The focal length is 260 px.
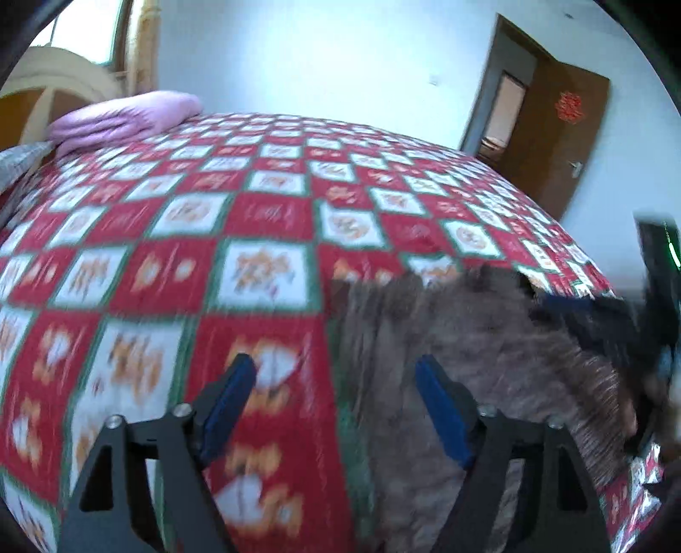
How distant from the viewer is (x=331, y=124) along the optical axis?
0.864 meters

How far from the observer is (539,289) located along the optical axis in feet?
0.867

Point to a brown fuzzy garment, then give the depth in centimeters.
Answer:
(481, 353), 18.4 centimeters

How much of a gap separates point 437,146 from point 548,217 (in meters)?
0.631

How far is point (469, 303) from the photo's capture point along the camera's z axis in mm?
227

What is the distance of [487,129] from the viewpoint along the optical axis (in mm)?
3074

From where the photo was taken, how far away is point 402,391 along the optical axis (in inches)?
6.07

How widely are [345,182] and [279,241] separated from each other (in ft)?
0.712

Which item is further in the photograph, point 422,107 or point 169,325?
point 422,107

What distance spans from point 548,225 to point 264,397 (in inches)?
33.22

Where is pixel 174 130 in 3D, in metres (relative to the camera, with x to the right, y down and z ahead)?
(-0.483, -0.486, 0.577)

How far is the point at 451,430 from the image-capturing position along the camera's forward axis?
7.0 centimetres

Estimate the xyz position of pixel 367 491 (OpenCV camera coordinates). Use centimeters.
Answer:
(1.9, 11.0, 11.0)

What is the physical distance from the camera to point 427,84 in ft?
4.822

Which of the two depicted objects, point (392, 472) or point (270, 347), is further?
point (270, 347)

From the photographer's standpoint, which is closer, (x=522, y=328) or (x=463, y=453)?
(x=463, y=453)

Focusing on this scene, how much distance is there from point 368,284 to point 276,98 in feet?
6.049

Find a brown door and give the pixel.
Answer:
(549, 128)

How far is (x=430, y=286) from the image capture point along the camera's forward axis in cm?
25.0
